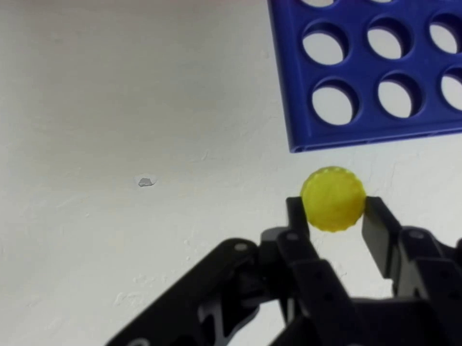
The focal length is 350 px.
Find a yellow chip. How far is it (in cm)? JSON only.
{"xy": [333, 193], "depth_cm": 17.1}
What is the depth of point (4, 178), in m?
0.32
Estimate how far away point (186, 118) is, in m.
0.37
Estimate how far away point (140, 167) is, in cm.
35.2
